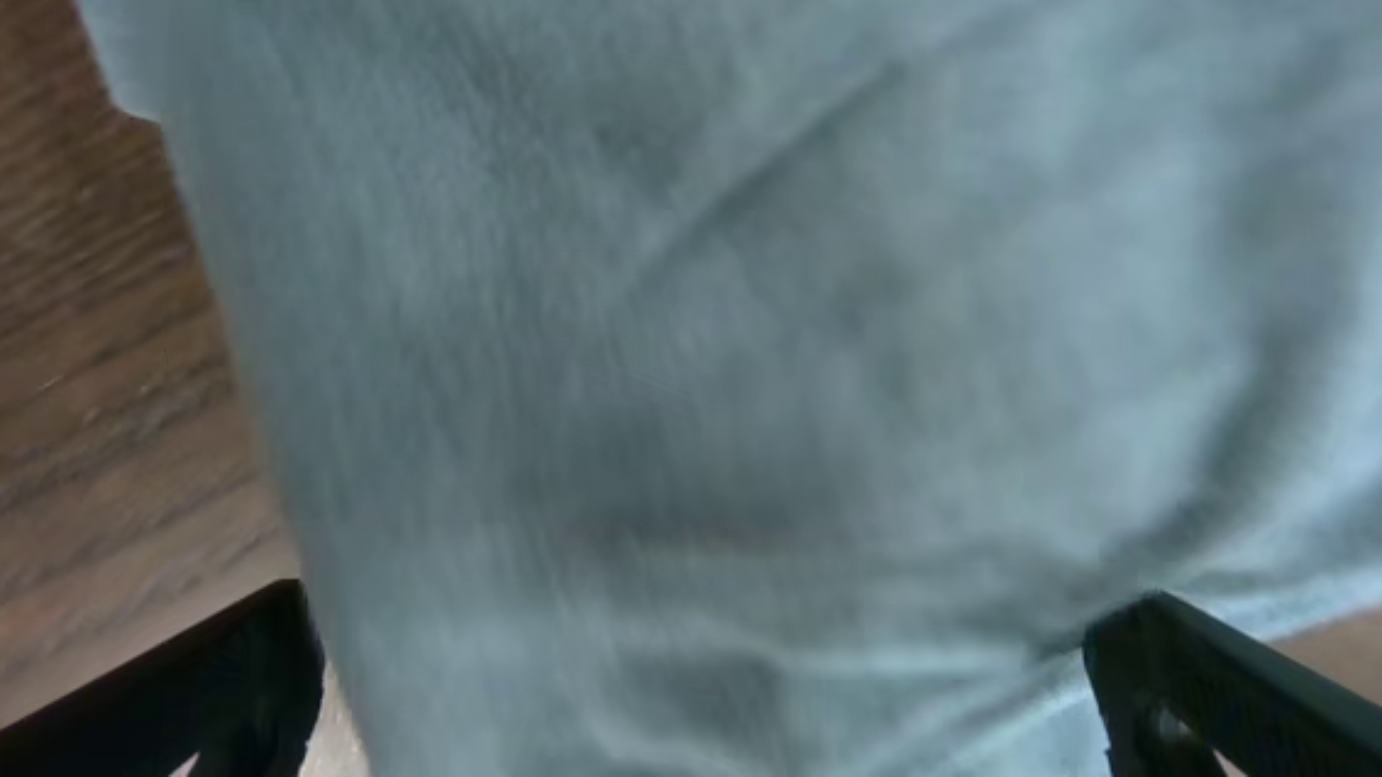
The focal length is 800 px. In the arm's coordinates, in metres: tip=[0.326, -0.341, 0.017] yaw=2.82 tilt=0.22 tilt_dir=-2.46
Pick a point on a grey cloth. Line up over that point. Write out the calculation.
Grey cloth: pixel (846, 255)
Going straight down, the gripper lands at: (686, 524)
Offset right in the image ≈ 0.023 m
Offset up in the image ≈ 0.039 m
Image right, in the arm's axes = (cos(yaw), sin(yaw)) = (cos(2.82), sin(2.82)) = (-0.949, 0.316)
Image up, in the arm's axes = (-sin(yaw), cos(yaw)) = (-0.316, -0.949)
Move = offset right × image right + offset up × image up = 0.023 × (-0.949, 0.316) + 0.039 × (-0.316, -0.949) = (-0.034, -0.030) m
New position = tip + move = (0.326, -0.341) + (-0.034, -0.030) = (0.292, -0.371) m
Length of the move = √((-0.034)² + (-0.030)²) = 0.045 m
Lined up to begin with (within 0.02 m)? 0.045 ≥ 0.02, so no
